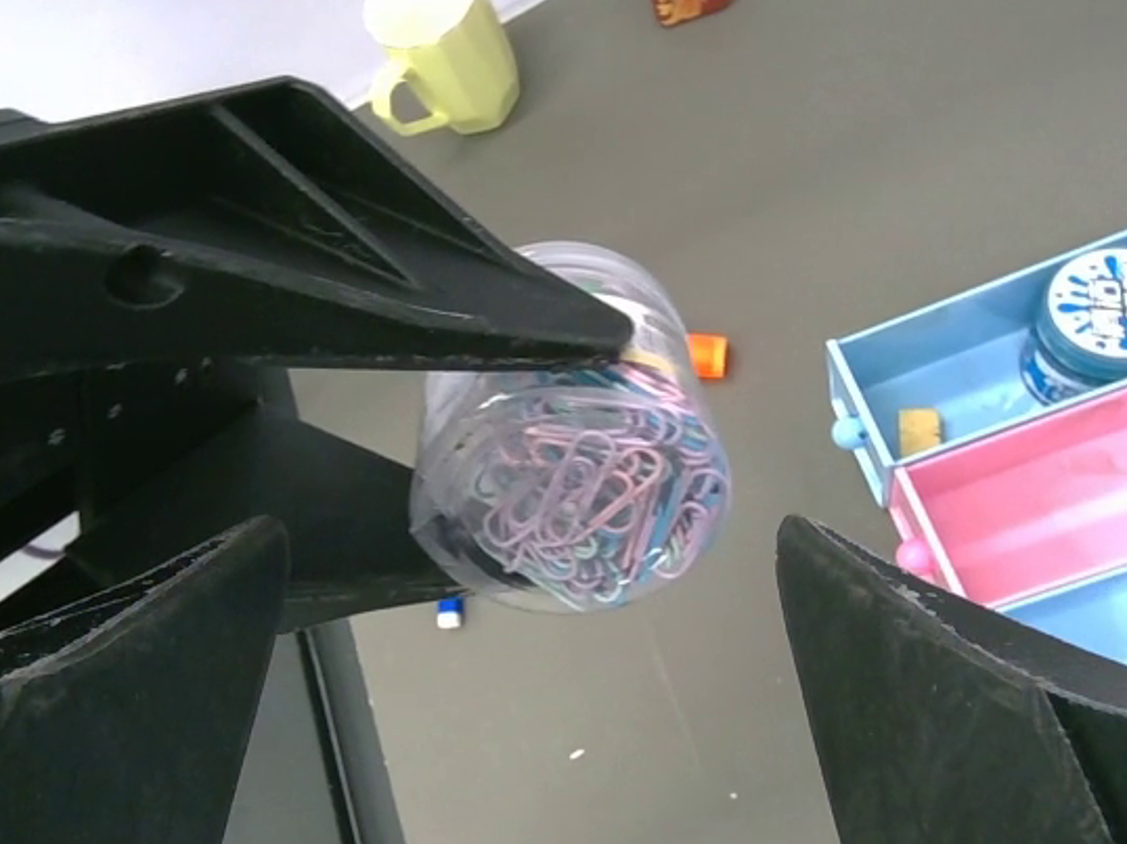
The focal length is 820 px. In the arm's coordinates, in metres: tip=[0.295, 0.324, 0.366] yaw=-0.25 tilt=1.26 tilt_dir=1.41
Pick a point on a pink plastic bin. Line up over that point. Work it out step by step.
Pink plastic bin: at (1107, 484)
Where the gripper would land: (541, 544)
Gap right in the picture ≈ 0.218 m
Gap up in the picture ≈ 0.090 m
Picture right, in the arm's axes = (cos(yaw), sin(yaw)) = (cos(-0.25), sin(-0.25)) = (0.969, -0.247)
Picture up, in the arm's axes = (-sin(yaw), cos(yaw)) = (0.247, 0.969)
Move = gap right × picture right + gap up × picture up = 0.218 × (0.969, -0.247) + 0.090 × (0.247, 0.969) = (0.233, 0.033) m
Goal = tip + move = (0.295, 0.324) + (0.233, 0.033) = (0.528, 0.357) m
Length of the move = √(0.233² + 0.033²) = 0.235 m
Lined up before moving (within 0.02 m)? 0.235 ≥ 0.02, so no
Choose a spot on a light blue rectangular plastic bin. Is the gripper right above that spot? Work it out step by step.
Light blue rectangular plastic bin: at (949, 359)
Where the gripper would land: (541, 544)
Gap right in the picture ≈ 0.153 m
Gap up in the picture ≈ 0.171 m
Picture right, in the arm's axes = (cos(yaw), sin(yaw)) = (cos(-0.25), sin(-0.25)) = (0.969, -0.247)
Picture up, in the arm's axes = (-sin(yaw), cos(yaw)) = (0.247, 0.969)
Move = gap right × picture right + gap up × picture up = 0.153 × (0.969, -0.247) + 0.171 × (0.247, 0.969) = (0.190, 0.128) m
Goal = tip + move = (0.295, 0.324) + (0.190, 0.128) = (0.485, 0.452) m
Length of the move = √(0.190² + 0.128²) = 0.229 m
Lined up (within 0.02 m)? 0.229 ≥ 0.02, so no
